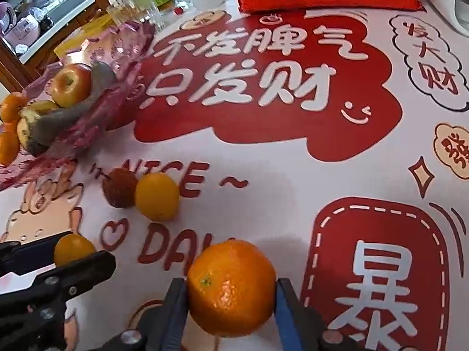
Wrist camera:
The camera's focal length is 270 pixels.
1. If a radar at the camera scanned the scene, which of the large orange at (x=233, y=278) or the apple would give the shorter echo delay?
The large orange.
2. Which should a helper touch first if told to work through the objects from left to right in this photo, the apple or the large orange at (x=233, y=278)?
The apple.
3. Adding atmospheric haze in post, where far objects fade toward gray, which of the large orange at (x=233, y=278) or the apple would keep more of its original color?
The large orange.
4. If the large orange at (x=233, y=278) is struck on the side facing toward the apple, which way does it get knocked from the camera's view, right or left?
Right.
